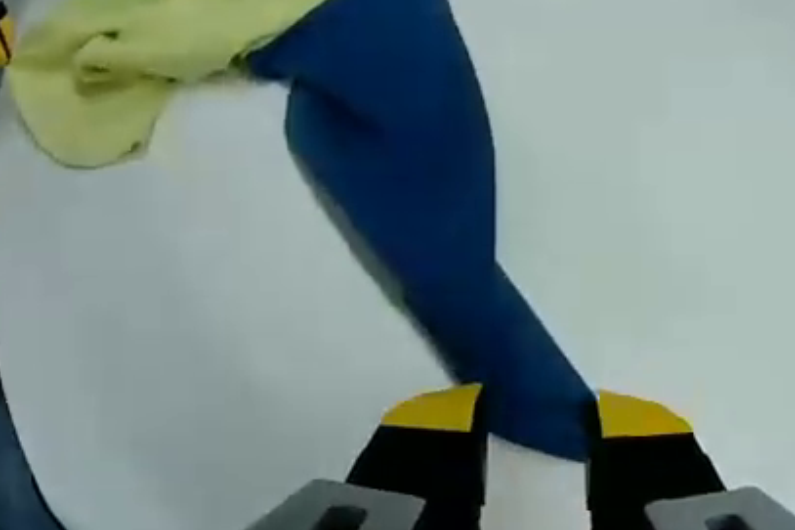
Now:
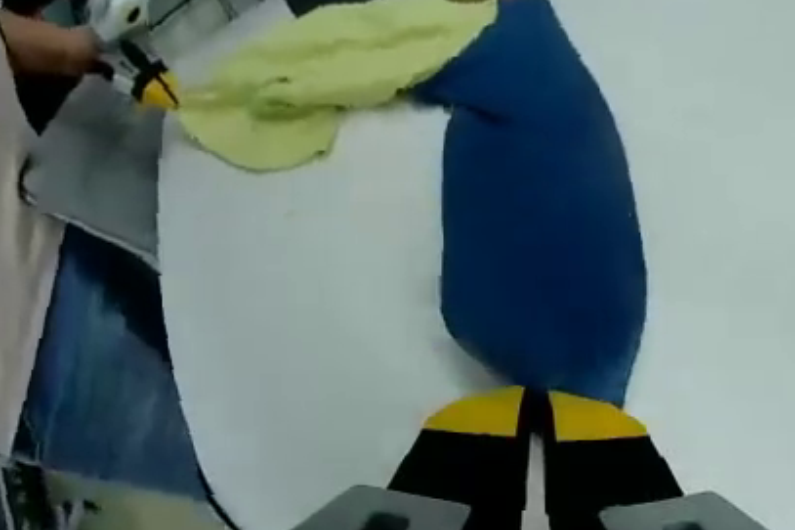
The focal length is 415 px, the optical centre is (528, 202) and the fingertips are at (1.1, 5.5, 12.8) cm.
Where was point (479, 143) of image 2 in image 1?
[323, 138]
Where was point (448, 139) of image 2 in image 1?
[287, 131]
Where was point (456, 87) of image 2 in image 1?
[300, 57]
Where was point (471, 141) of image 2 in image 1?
[313, 135]
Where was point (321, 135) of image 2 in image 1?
[140, 119]
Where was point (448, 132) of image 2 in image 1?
[286, 120]
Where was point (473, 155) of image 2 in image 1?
[316, 153]
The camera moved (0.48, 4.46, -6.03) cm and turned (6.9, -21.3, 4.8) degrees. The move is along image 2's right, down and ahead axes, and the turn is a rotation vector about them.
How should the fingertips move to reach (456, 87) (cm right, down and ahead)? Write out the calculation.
Match in image 1: (300, 57)
Lens distortion: too large to triangulate
Estimated depth ≈ 31.0 cm
Right of the camera ≈ -5.6 cm
Down from the camera ≈ -9.0 cm
Offset = (right, down, depth) - fingertips = (-5.6, -9.0, 31.0) - (1.1, 5.5, 12.8) = (-6.7, -14.5, 18.2) cm
Between the fingers? no
